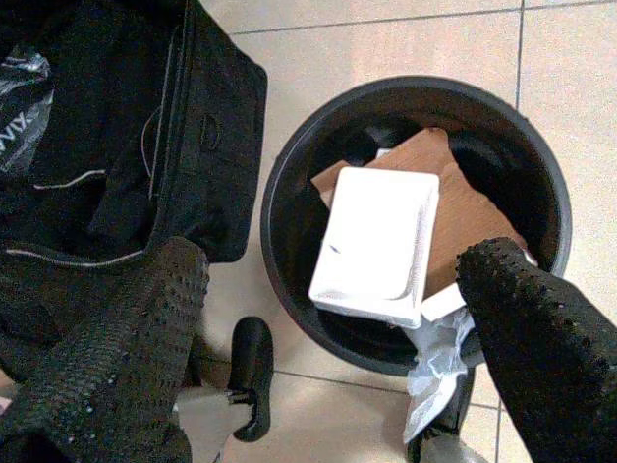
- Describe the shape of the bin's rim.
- Round, like a circle.
- What is the Euclidean distance between the bin at (291, 170) and pixel (509, 12)? Reply in plain English.
- As the crow flies, the bin at (291, 170) to pixel (509, 12) is 437 millimetres.
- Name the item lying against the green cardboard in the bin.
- The cardboard is brown, not green, and a white tray-like item lies against it.
- Give the 3D distance separating pixel (46, 174) and pixel (322, 429). Reply in plain English.
- Pixel (46, 174) and pixel (322, 429) sit about 501 millimetres from each other.
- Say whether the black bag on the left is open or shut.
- The black bag is open.
- Which is farther away in this picture, pixel (46, 174) or the bin at (291, 170)? Reply in plain English.
- In terms of distance to the camera, between pixel (46, 174) and the bin at (291, 170) the larger belongs to pixel (46, 174).
